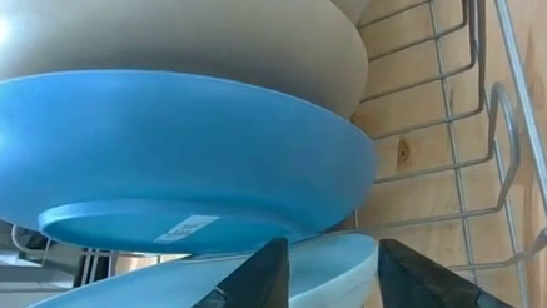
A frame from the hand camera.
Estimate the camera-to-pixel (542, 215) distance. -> roughly 0.197 m
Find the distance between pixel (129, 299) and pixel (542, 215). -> roughly 0.212 m
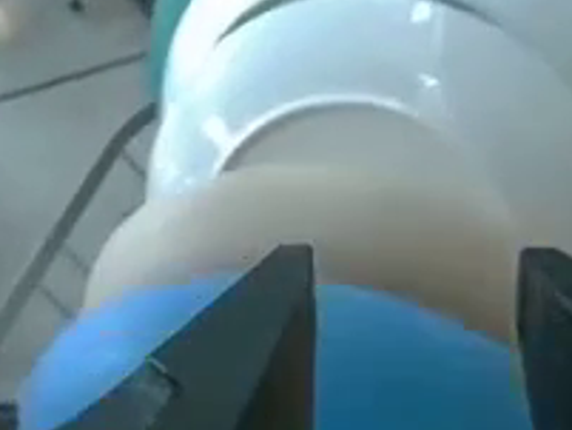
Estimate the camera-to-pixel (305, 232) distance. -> roughly 0.271 m
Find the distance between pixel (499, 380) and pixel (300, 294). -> roughly 0.164 m
